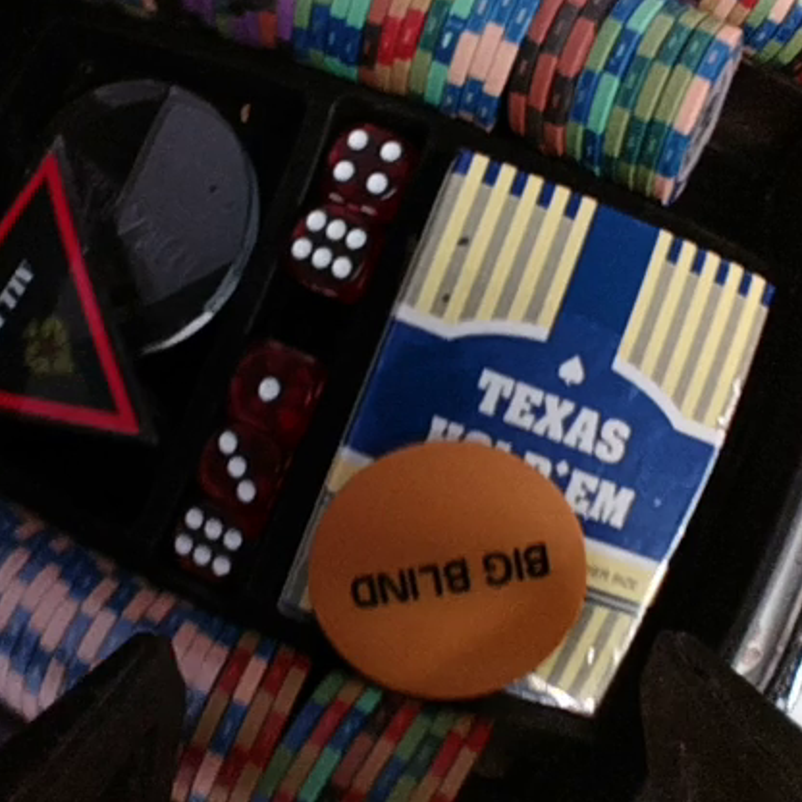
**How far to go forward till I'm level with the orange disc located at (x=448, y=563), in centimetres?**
1.9 centimetres

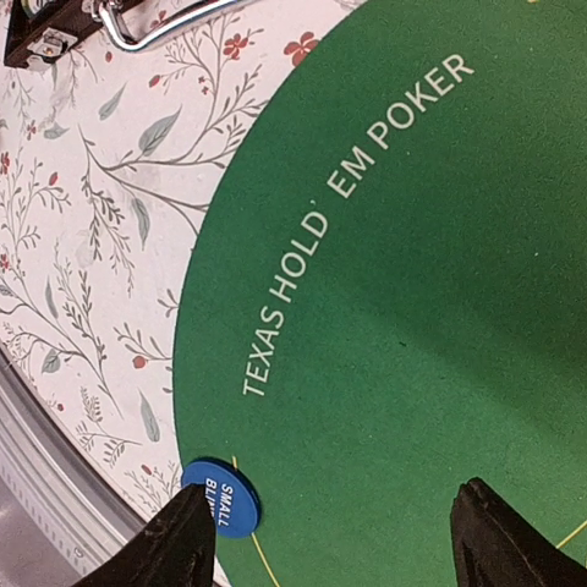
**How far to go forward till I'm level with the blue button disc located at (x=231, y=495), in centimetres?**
6.5 centimetres

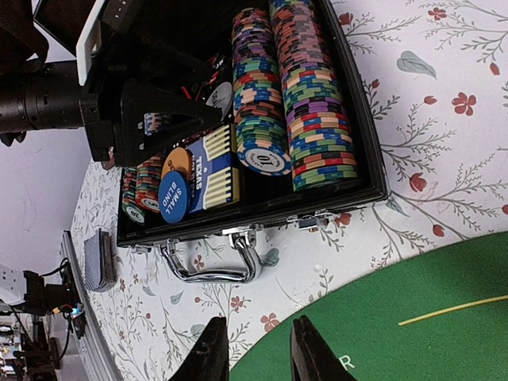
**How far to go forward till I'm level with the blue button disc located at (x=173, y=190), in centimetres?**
14.6 centimetres

